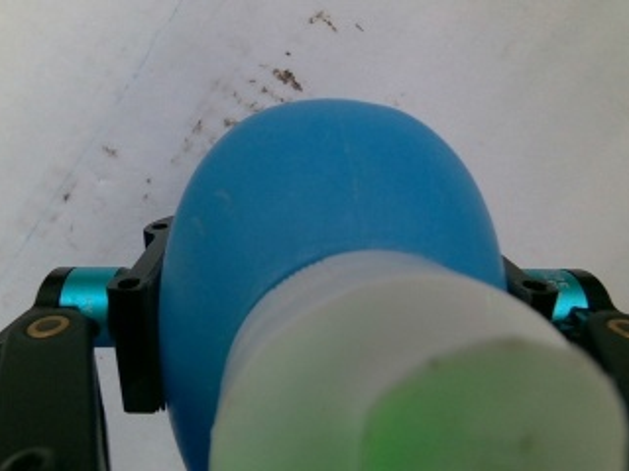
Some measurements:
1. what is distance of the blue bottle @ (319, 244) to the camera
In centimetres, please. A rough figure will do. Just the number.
9
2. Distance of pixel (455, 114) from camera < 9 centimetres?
no
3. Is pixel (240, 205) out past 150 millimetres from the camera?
no
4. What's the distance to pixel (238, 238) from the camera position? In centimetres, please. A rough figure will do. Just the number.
9
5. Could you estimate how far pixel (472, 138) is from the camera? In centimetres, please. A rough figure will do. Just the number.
23
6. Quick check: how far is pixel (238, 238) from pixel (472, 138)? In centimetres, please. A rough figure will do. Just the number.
18
